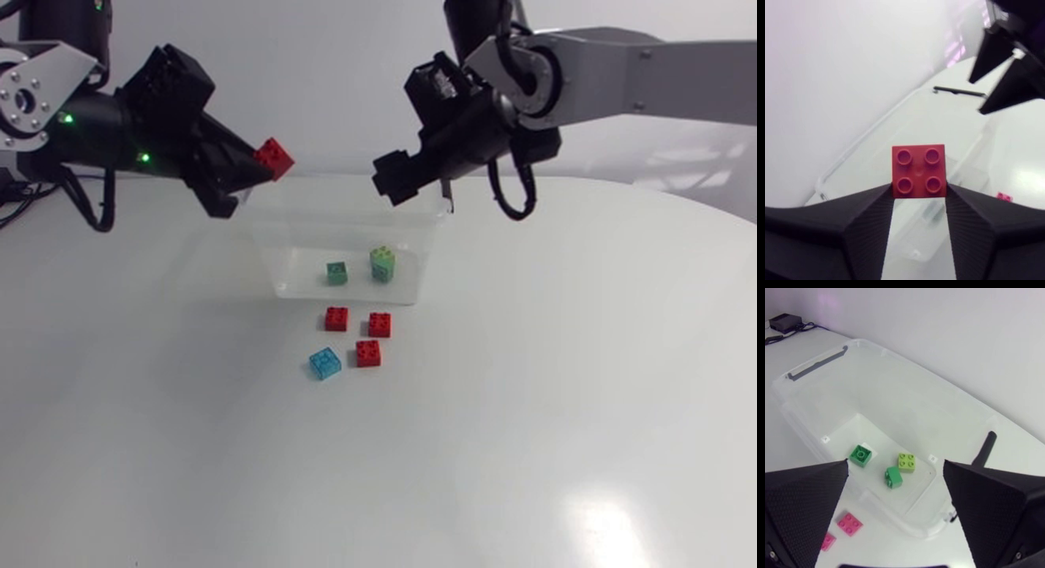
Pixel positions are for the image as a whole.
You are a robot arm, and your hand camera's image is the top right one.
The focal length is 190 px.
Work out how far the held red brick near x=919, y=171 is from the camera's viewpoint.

Roughly 0.103m.

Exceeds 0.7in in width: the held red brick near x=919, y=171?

Yes.

